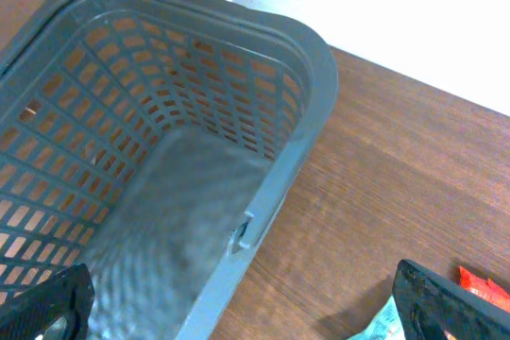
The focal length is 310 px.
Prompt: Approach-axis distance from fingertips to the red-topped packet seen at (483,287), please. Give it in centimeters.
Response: 21.5cm

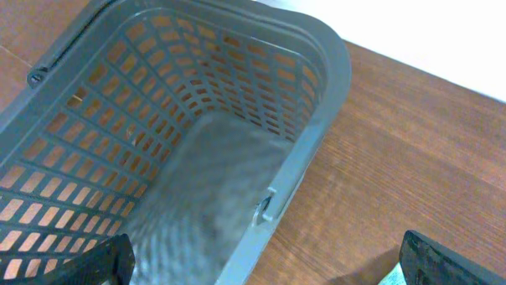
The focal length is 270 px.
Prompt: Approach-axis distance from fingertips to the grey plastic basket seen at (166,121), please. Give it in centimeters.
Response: 38.4cm

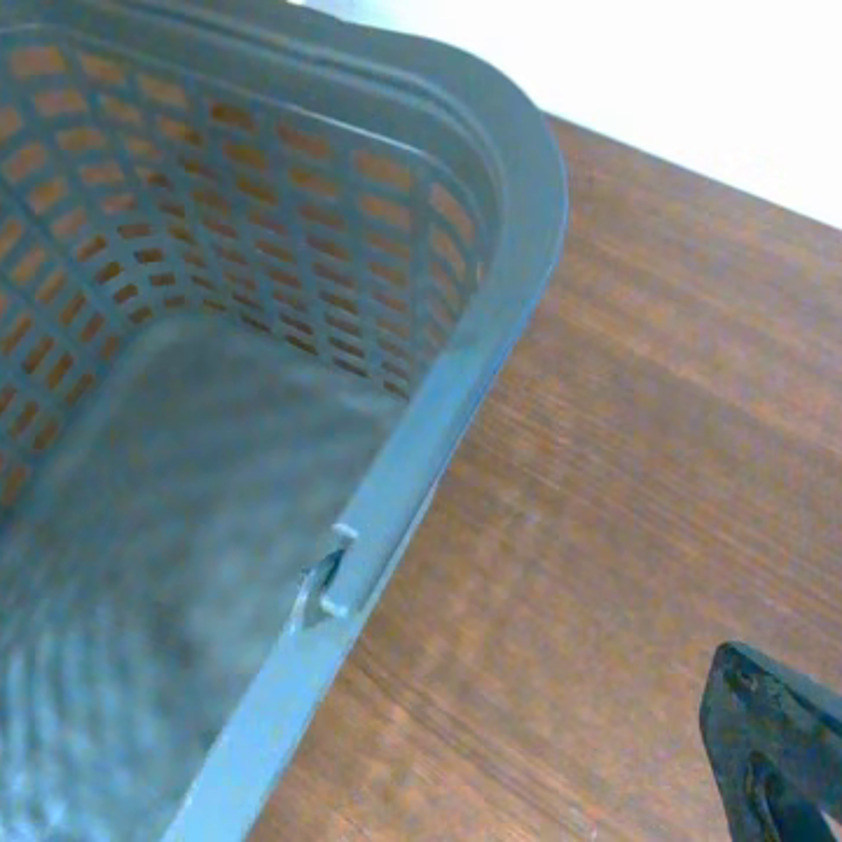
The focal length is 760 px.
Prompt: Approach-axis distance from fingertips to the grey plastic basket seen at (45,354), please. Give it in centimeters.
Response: 36.9cm

